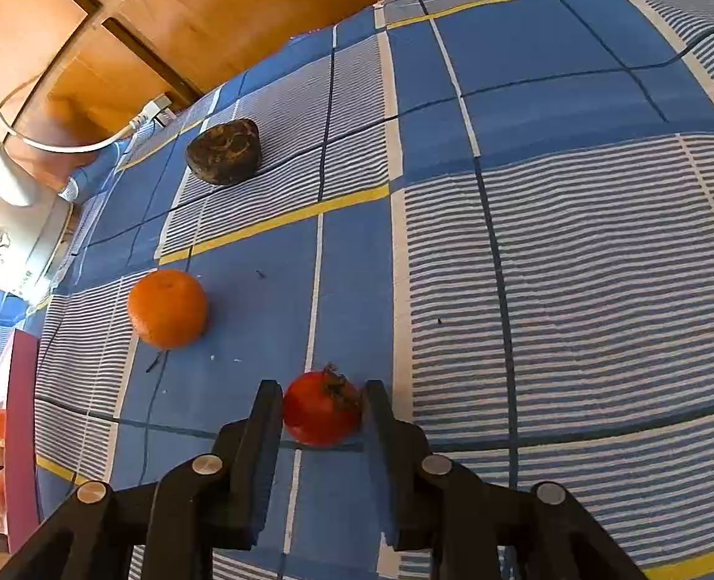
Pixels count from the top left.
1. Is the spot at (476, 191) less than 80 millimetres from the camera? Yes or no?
No
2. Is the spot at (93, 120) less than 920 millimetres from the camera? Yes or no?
Yes
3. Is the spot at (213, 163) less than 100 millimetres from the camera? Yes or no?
No
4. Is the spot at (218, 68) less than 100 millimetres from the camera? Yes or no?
No
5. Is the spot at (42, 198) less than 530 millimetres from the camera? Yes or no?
Yes
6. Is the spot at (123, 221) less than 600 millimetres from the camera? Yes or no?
Yes
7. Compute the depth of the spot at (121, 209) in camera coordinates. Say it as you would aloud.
Three hundred nine millimetres
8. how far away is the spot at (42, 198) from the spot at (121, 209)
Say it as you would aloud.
One hundred sixty-one millimetres
